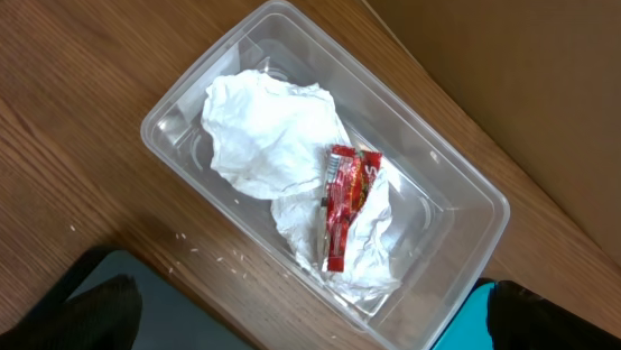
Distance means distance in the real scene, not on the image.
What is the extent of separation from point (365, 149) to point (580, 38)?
0.233 metres

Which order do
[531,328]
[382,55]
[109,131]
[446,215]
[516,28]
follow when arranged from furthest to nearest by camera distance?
1. [382,55]
2. [446,215]
3. [109,131]
4. [516,28]
5. [531,328]

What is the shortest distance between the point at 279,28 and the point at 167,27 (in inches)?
5.59

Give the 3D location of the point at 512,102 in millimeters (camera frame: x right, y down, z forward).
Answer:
(241, -86, 425)

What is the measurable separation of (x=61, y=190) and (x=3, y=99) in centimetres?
11.2

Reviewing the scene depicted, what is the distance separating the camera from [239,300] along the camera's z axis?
1.298 feet

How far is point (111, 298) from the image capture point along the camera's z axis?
0.084m

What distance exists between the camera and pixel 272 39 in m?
0.411

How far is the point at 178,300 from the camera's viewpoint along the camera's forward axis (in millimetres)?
378

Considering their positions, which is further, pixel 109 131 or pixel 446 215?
pixel 446 215

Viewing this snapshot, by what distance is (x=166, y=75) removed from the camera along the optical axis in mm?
412

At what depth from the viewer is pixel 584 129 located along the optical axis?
38.0 cm

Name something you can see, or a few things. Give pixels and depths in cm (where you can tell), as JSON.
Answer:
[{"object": "clear tub", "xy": [448, 176]}, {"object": "red wrapper", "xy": [342, 205], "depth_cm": 38.9}]

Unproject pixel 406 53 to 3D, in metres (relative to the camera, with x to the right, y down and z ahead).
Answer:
(0.129, -0.164, 0.483)

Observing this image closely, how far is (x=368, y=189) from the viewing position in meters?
0.400

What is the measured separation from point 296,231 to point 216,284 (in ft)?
0.333

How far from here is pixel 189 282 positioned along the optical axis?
1.273ft

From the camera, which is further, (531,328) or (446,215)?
(446,215)
